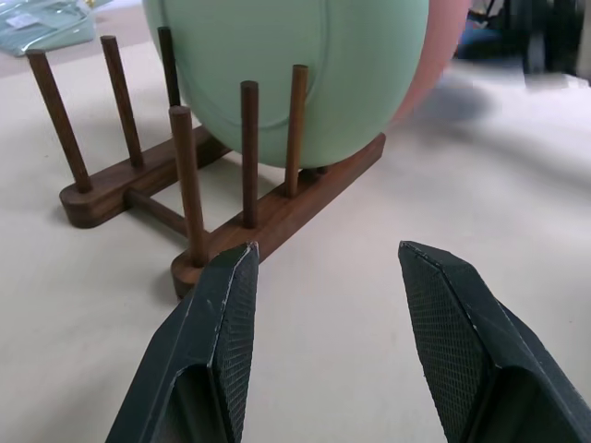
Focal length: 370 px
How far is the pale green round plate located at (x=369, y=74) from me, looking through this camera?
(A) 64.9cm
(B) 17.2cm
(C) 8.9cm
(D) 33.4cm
B

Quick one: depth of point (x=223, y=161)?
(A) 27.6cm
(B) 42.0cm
A

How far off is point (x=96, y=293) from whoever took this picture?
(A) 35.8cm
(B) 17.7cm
B

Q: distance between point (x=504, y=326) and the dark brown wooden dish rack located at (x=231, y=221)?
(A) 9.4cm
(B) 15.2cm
B

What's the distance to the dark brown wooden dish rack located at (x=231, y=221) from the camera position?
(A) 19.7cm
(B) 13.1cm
A

